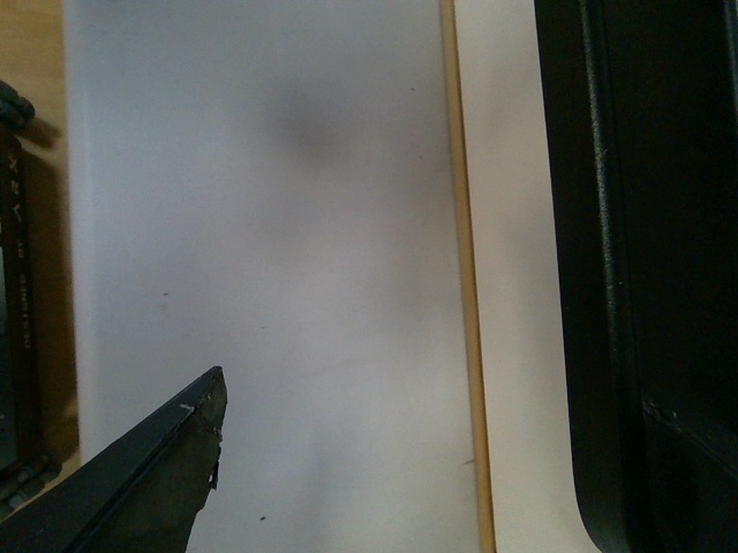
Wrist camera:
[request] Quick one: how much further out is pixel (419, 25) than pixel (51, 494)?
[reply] Around 19.0 centimetres deeper.
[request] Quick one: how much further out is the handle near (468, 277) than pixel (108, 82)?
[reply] Around 5.0 centimetres deeper.
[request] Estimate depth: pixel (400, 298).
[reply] It's 24.2 centimetres away.
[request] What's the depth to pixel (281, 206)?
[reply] Looks like 22.5 centimetres.
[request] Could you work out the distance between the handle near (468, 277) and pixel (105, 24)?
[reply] They're about 21.2 centimetres apart.
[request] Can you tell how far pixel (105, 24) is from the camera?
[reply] 20.3 centimetres.
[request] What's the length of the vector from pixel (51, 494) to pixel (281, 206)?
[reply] Straight line: 17.3 centimetres.
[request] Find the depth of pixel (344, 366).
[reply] Approximately 22.9 centimetres.
